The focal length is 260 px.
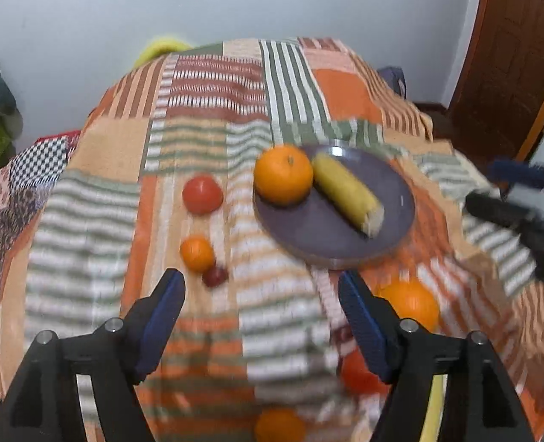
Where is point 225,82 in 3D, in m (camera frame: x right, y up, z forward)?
(-0.081, 0.241, 0.408)

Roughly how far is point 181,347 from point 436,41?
2.185 metres

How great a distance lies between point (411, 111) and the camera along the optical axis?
48.2cm

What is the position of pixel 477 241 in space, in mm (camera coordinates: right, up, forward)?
(271, -32, 266)

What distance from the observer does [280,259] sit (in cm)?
24.8

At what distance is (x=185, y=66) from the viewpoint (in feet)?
1.322

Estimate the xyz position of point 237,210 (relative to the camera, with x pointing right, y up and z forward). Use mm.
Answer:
(-38, 12, 287)

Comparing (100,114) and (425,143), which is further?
(425,143)

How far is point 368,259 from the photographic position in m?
0.240

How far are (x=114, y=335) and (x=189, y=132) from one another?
338 mm

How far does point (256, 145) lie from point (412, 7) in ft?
5.455

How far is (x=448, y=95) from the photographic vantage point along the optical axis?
5.491ft

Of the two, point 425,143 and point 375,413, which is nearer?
point 375,413

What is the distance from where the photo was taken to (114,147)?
31.6 centimetres

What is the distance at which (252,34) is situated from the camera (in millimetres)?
1032

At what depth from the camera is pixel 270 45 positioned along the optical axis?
0.512 m

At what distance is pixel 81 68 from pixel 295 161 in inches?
49.07

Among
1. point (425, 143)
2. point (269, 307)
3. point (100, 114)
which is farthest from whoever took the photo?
point (425, 143)

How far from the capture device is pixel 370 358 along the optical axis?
7.5 cm

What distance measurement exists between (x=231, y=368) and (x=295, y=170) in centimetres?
20.2

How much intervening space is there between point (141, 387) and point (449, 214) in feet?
1.226

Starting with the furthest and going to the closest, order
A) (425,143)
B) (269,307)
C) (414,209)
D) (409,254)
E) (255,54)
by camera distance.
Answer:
(255,54) > (425,143) > (414,209) > (409,254) > (269,307)

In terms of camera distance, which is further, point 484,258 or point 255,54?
point 255,54
